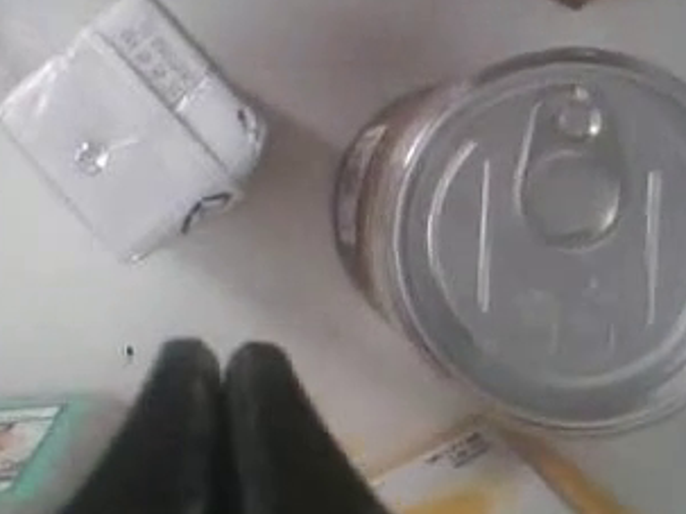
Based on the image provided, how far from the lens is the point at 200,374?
0.355 feet

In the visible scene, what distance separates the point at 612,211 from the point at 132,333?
163mm

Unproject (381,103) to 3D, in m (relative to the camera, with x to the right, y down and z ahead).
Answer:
(0.012, -0.046, 0.336)

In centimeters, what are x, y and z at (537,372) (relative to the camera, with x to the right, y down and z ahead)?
(3.7, 2.2, 22.6)

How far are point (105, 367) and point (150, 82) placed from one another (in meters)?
0.131

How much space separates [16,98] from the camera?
22.9 cm

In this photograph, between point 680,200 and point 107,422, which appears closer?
point 680,200

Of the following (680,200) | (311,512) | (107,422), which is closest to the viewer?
(311,512)

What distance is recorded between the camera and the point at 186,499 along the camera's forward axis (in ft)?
0.287

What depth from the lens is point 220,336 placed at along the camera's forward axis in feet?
1.110

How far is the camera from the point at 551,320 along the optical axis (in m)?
0.225

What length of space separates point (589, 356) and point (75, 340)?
0.167 metres

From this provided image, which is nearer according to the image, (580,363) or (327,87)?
(580,363)

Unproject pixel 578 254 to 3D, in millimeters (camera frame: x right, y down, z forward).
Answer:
(45, -1, 225)

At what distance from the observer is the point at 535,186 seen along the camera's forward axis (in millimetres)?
223

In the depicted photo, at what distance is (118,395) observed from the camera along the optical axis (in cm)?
33.7

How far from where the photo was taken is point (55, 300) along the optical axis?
0.333 metres

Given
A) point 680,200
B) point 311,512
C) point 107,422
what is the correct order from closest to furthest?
point 311,512
point 680,200
point 107,422

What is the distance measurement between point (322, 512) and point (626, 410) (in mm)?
151

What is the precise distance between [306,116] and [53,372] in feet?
0.356

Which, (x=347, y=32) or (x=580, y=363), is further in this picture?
(x=347, y=32)

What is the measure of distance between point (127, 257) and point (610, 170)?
0.099 metres

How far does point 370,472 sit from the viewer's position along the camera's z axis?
1.131 ft
